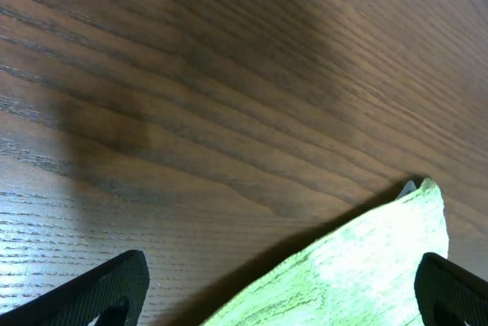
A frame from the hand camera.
> Sideways, where's the lime-green cloth near <342, 284> compared to the fingertips? Roughly is fine.
46 millimeters to the right.
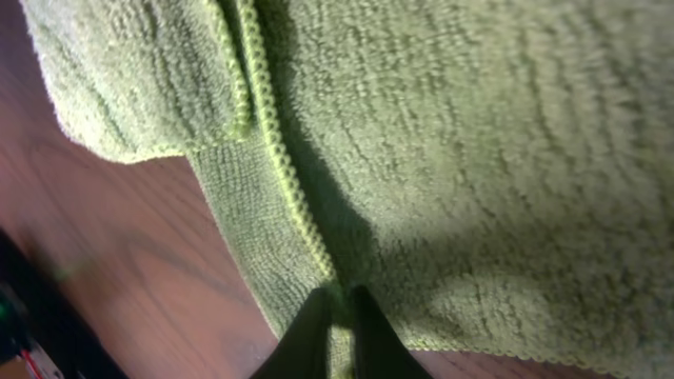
> Sideways, where's the cloth near <440, 172> compared to the fingertips? Roughly is fine.
22 millimeters to the right.
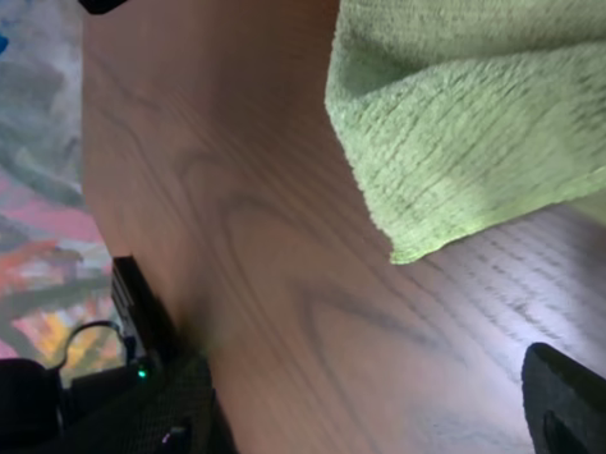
> Sideways, where's the lime-green cloth near <517, 106> compared to the fingertips? Roughly is fine.
39 millimeters to the right.
